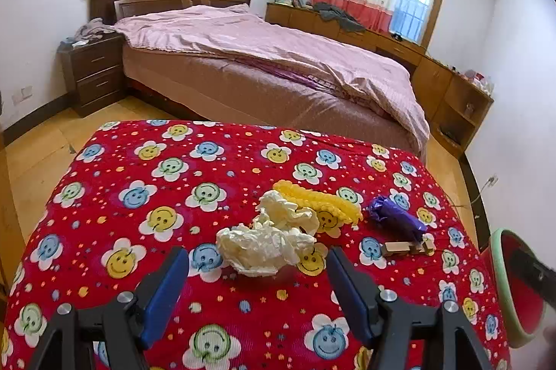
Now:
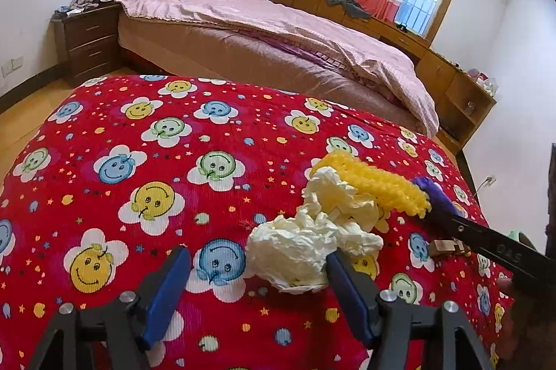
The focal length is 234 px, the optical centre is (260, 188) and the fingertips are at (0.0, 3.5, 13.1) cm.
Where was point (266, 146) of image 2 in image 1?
[243, 176]
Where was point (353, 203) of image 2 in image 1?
[294, 214]
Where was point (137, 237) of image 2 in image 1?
[151, 242]
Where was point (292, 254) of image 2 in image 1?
[243, 245]
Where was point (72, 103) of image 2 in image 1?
[95, 145]
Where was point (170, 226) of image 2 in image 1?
[174, 235]
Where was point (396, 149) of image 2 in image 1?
[363, 167]
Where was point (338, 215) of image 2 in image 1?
[285, 223]
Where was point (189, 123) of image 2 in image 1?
[186, 162]
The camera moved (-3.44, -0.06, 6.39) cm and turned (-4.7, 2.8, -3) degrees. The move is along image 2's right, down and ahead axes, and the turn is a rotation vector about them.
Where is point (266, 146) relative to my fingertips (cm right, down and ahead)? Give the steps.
Same point in image 1: (243, 176)
Lens distortion: small
Without the rotation = (243, 176) rotated by (4.7, -2.8, 3) degrees = (232, 155)
Shift in x = 232 - 266 = -34 px
Pixels from centre = 232 - 260 = -28 px
Depth = (focal length * move right - pixels from centre * move ahead) / shift = (234 * (-3.44) - (-28) * 6.39) / (-34) = (-804.96 - (-178.92)) / (-34) = -626.04 / (-34) = 18.4 cm
Right of the camera = (x - centre x) * depth / focal length = (266 - 260) * 18.4 / 234 = 0.5 cm
Down from the camera = (y - centre y) * depth / focal length = (146 - 188) * 18.4 / 234 = -3.3 cm
Offset = (right, down, depth) - fingertips = (0.5, -3.3, 18.4) - (0.0, 3.5, 13.1) = (0.5, -6.8, 5.3) cm
If I closed now, would that point be between the fingertips? no
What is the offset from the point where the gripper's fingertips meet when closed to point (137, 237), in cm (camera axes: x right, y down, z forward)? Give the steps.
Same point in image 1: (151, 242)
Lens distortion: too large to triangulate
Depth ~ 11.6 cm
Right of the camera ~ -6.9 cm
Down from the camera ~ 2.7 cm
Offset = (right, down, depth) - fingertips = (-6.9, 2.7, 11.6) - (0.0, 3.5, 13.1) = (-6.9, -0.8, -1.5) cm
If I closed now, would that point be between the fingertips? no
